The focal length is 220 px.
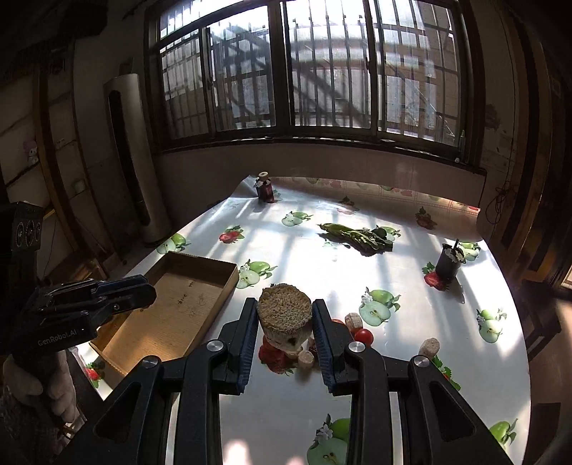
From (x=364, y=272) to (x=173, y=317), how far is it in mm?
399

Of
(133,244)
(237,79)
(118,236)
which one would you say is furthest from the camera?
(133,244)

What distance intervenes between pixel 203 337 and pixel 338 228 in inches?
15.80

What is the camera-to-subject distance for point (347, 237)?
1.809 feet

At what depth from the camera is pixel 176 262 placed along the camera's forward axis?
1.641 feet

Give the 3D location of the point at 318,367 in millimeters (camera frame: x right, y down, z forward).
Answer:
(53, 178, 288)

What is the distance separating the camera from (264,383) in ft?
0.889

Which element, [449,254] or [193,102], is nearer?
[449,254]

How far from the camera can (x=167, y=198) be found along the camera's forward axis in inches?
79.76

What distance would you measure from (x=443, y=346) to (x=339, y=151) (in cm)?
119.7

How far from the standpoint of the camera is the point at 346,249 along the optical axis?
1.680 feet

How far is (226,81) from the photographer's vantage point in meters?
1.315

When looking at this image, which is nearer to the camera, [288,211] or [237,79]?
[288,211]

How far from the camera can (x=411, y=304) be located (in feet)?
1.175

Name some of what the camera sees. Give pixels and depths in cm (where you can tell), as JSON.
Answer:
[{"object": "beige round chunk", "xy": [284, 316], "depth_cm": 11.3}, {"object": "table", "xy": [357, 271], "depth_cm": 44.7}, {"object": "small bottle", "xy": [265, 188], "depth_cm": 75.5}, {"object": "black cup", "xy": [448, 264], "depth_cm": 37.6}, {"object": "red tomato", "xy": [363, 336]}]

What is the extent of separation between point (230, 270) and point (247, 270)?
0.041 metres

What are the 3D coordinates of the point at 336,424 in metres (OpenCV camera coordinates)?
(0.070, 0.232, 0.211)

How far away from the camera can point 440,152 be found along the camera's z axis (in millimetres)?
1006
